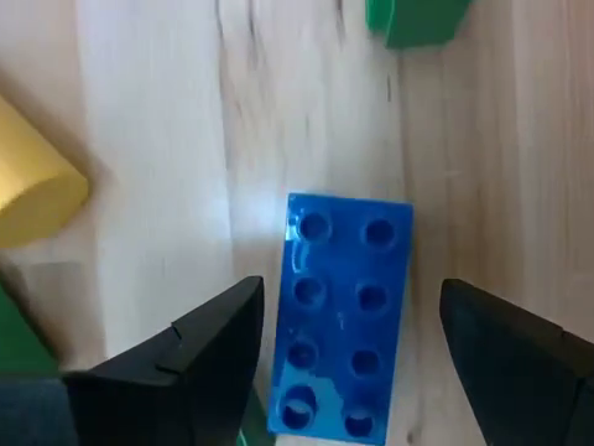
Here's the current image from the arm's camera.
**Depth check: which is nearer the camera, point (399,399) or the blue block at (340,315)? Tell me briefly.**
Going with the blue block at (340,315).

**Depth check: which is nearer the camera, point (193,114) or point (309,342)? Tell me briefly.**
Going with point (309,342).

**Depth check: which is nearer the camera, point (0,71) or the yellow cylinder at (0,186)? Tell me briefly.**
Going with the yellow cylinder at (0,186).

